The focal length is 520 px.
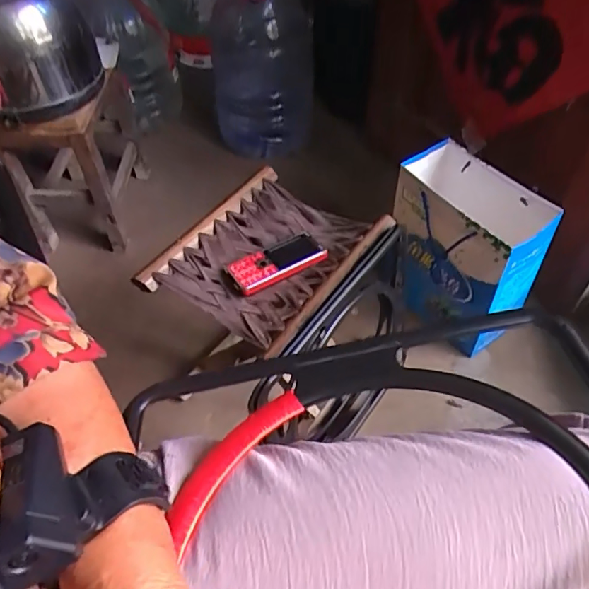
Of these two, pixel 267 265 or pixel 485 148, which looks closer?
pixel 267 265

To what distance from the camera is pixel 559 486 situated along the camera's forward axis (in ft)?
0.92

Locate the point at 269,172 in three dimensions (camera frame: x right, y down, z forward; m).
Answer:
(-0.040, -0.193, 0.810)

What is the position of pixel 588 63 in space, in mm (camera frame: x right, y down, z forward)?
(456, -358, 789)

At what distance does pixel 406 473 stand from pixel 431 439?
1.30 inches

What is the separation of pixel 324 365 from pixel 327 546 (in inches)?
4.85

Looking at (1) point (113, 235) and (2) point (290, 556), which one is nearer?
(2) point (290, 556)

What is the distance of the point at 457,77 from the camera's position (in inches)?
37.31

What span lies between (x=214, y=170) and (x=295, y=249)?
0.81m

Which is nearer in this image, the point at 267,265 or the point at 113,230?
the point at 267,265

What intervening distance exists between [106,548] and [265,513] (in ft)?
0.30

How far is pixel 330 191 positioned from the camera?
1411 mm

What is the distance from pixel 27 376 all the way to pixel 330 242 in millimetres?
485

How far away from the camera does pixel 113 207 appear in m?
1.07

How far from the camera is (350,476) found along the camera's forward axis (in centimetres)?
30.0

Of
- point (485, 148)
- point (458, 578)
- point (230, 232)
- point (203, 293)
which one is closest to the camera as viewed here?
point (458, 578)

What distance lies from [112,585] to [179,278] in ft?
1.53

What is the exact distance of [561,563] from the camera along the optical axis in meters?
0.27

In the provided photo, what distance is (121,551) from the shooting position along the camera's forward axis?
0.24 meters

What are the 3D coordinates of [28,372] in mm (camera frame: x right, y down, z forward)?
(-149, 44, 292)

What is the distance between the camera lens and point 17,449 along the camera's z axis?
23.9 cm

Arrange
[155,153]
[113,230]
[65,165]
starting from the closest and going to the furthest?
[113,230] → [65,165] → [155,153]

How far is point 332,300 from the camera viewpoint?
615 mm
